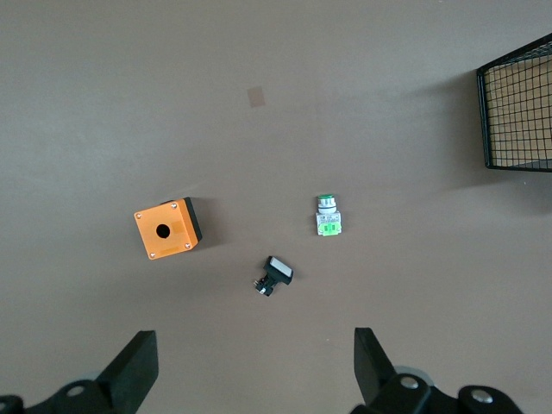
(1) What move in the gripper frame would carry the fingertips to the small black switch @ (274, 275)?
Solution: right: 3 mm / down: 75 mm / forward: 370 mm
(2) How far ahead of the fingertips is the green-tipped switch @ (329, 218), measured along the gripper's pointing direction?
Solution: roughly 368 mm
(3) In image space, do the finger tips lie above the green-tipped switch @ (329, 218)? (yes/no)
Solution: no
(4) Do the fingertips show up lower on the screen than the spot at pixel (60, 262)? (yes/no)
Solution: yes
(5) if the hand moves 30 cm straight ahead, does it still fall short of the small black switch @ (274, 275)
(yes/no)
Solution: yes
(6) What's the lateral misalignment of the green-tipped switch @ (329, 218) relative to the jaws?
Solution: right: 89 mm
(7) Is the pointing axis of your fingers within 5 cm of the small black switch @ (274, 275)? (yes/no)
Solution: no
